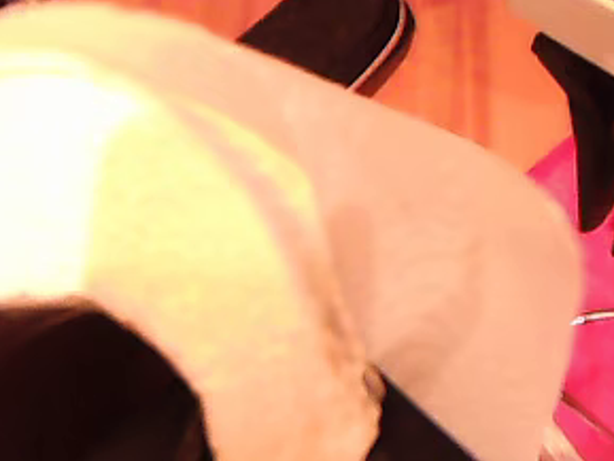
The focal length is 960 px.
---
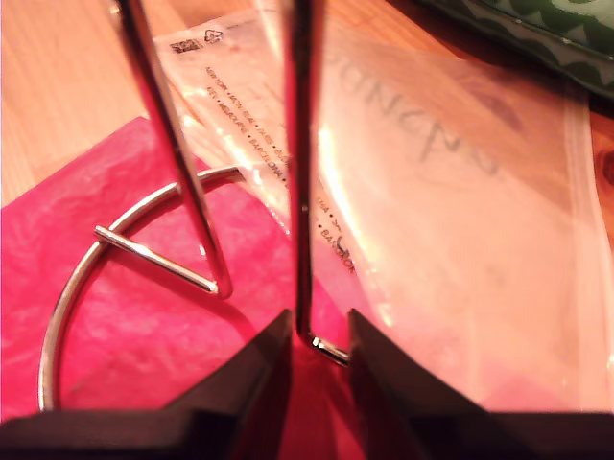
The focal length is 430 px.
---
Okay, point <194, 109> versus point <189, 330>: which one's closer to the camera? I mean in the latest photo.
point <189, 330>
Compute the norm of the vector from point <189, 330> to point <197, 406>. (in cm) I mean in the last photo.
6.4
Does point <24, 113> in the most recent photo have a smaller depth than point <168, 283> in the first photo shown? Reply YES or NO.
NO
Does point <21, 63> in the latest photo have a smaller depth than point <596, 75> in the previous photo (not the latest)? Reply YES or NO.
YES
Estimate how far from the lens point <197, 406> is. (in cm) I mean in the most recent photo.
7.9
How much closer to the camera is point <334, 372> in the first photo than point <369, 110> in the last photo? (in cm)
10.0
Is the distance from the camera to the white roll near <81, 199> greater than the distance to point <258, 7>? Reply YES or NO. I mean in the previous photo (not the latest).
NO
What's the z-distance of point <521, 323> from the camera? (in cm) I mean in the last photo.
14.5
